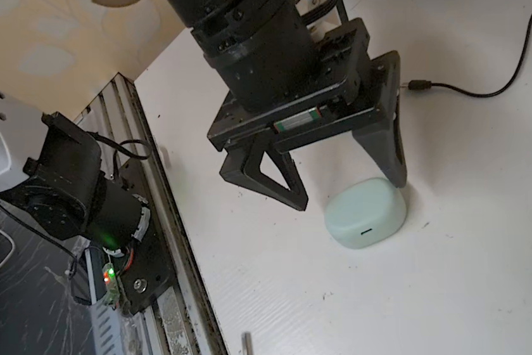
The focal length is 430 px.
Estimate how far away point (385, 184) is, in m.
0.310
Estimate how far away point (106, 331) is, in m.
0.445
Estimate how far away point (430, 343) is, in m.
0.268
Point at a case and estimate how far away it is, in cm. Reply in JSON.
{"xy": [363, 215], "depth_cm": 31.0}
